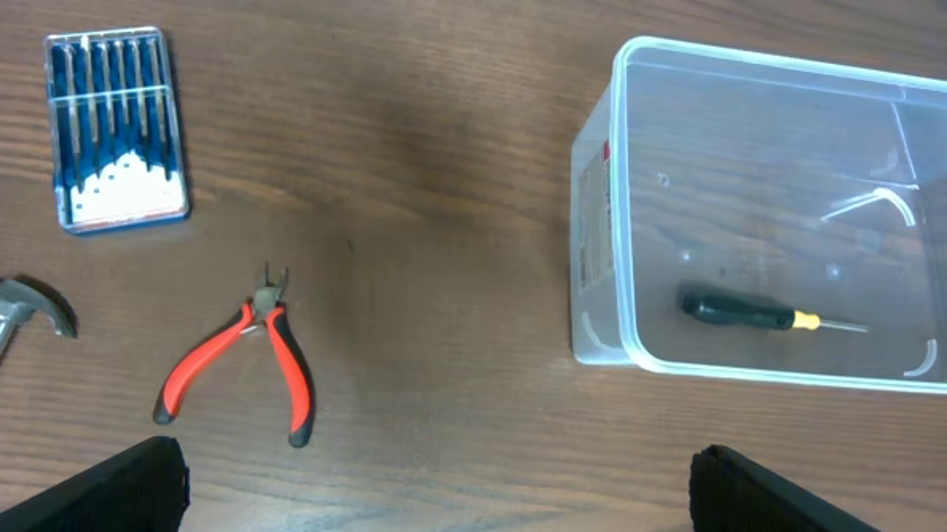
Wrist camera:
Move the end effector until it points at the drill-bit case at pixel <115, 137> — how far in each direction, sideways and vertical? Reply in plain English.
20.5 centimeters left and 1.5 centimeters up, roughly.
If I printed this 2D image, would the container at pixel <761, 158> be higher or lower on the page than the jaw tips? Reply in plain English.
The container at pixel <761, 158> is higher in the 2D image.
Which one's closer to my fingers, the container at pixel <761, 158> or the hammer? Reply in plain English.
Looks like the hammer.
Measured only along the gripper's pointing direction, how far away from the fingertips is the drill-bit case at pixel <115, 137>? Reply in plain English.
That'd be 26.0 centimeters.
